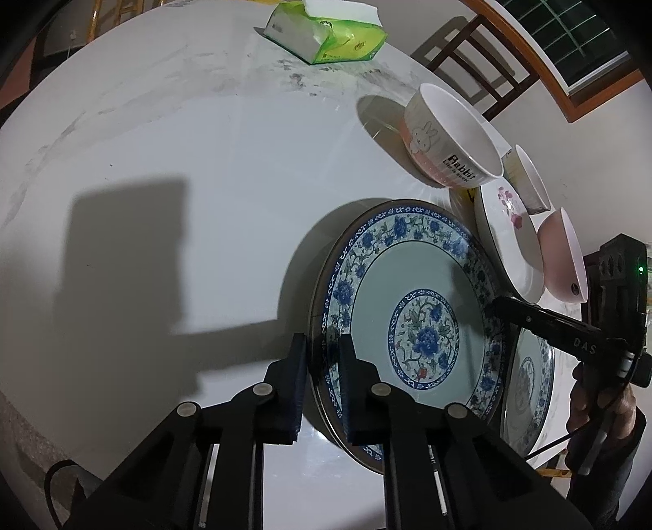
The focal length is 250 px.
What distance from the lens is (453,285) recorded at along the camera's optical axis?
0.184 metres

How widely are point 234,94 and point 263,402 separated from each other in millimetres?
217

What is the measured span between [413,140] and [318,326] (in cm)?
17.0

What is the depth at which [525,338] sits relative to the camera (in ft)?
0.719

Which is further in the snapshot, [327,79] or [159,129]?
[327,79]

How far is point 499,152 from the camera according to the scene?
0.367m

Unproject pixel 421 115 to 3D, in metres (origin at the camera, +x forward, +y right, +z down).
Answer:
(0.160, 0.077, -0.129)

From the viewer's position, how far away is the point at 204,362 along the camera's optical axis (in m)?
0.112

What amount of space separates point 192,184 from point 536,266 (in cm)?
39.3

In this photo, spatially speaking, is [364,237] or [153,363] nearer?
[153,363]

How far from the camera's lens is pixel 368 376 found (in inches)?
3.51

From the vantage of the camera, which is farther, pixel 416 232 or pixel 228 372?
pixel 416 232

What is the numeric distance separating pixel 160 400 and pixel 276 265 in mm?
100

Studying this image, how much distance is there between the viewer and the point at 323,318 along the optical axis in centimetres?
12.2

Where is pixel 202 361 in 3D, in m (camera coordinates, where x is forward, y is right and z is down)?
(0.112, -0.062, 0.043)

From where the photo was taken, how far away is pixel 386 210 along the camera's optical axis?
0.153 m

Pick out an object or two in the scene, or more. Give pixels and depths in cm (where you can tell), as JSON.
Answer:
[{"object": "white marble table", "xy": [163, 142], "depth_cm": 12.7}, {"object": "blue-flowered plate", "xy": [424, 334], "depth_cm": 16.2}, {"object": "green tissue pack", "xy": [326, 36]}, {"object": "white rabbit bowl", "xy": [448, 139], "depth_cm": 15.2}]

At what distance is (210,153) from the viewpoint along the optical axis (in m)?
0.139
